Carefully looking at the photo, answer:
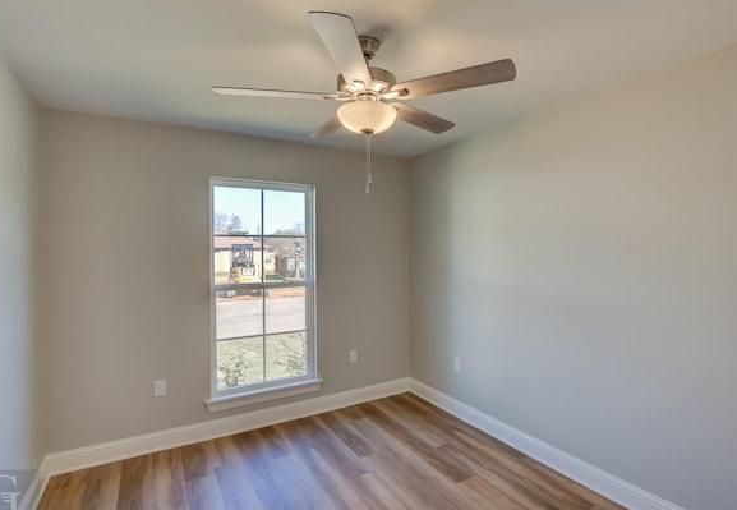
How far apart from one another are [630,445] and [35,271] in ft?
11.6

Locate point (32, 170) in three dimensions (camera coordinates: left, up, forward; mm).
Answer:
(1939, 488, 2264)

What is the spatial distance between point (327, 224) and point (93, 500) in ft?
7.71

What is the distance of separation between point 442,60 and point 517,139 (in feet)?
3.61

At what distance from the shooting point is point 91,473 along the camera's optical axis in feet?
8.14

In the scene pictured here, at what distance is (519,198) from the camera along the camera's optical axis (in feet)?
8.87

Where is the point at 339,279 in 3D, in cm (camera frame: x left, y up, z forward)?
(26, -22, 348)

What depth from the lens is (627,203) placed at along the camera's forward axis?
209cm

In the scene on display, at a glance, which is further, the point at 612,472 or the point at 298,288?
the point at 298,288

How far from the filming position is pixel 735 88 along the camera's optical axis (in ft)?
5.55

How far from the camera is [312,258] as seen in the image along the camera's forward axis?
3.37 m

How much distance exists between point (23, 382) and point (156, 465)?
946mm

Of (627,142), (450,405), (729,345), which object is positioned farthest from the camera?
(450,405)

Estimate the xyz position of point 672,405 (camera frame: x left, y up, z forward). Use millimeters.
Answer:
(-1534, -759, 1926)

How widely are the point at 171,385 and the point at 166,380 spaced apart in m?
0.05

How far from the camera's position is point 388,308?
148 inches

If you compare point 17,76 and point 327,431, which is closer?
point 17,76

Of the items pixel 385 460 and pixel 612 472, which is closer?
pixel 612 472

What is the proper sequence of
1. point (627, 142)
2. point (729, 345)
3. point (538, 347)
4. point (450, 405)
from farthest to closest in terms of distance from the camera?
1. point (450, 405)
2. point (538, 347)
3. point (627, 142)
4. point (729, 345)

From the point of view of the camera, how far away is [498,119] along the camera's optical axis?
2698 mm

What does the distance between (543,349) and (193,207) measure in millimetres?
2650

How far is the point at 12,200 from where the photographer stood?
1.95 m

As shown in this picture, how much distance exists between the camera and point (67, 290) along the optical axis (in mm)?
2509
